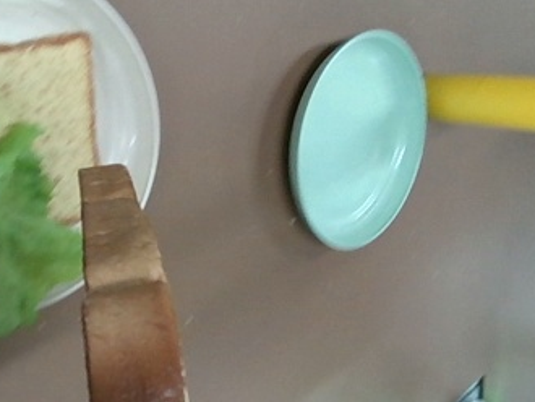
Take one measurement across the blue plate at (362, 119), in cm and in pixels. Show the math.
Actual span ≈ 19.9 cm
Edge pixels: (358, 36), (358, 247)
Span in pixels = 247 - 36 = 211 px
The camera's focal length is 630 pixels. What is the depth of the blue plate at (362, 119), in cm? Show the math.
Distance from the camera = focal length · actual span / span in pixels = 630 · 19.9 / 211 = 59.4 cm
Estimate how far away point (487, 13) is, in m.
0.745
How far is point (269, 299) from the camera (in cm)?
58.4
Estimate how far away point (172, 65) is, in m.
0.450
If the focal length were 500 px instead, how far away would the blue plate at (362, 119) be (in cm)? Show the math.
Distance from the camera = focal length · actual span / span in pixels = 500 · 19.9 / 211 = 47.2 cm
